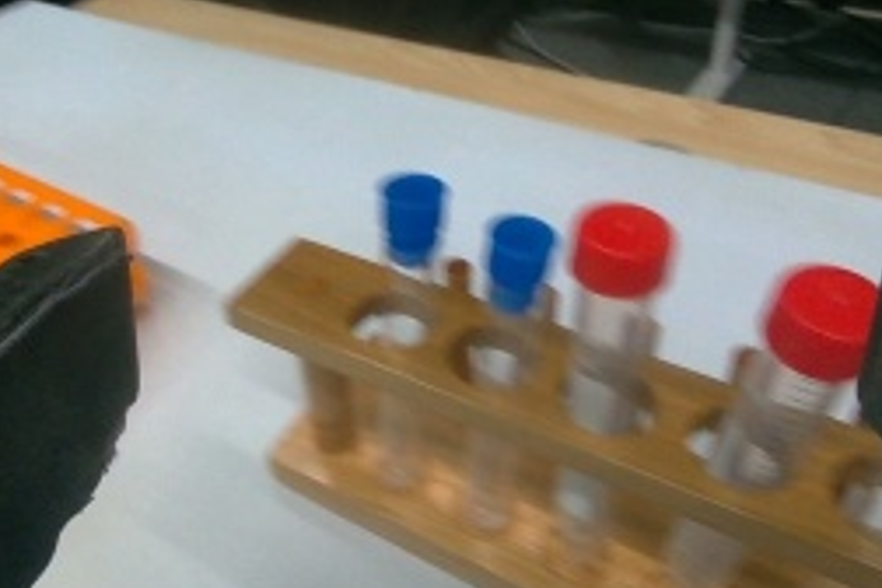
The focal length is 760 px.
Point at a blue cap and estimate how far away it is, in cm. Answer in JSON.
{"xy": [519, 250], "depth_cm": 16.9}
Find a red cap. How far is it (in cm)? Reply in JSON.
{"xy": [820, 320], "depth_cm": 13.3}
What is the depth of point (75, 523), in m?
0.256
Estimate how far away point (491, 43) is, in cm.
197.2
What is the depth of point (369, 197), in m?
0.396
